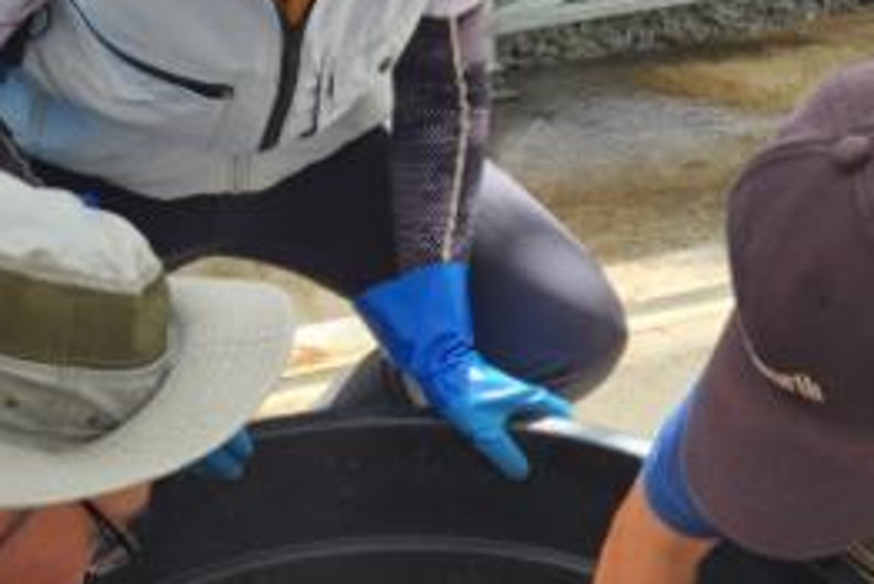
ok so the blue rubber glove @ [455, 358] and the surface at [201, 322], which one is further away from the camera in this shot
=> the blue rubber glove @ [455, 358]
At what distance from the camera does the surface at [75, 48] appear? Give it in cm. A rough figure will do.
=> about 185 cm
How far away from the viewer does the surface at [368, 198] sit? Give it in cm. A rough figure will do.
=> about 206 cm
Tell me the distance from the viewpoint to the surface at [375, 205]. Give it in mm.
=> about 2066 mm
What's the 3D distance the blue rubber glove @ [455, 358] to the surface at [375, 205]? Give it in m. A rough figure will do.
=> about 0.18 m
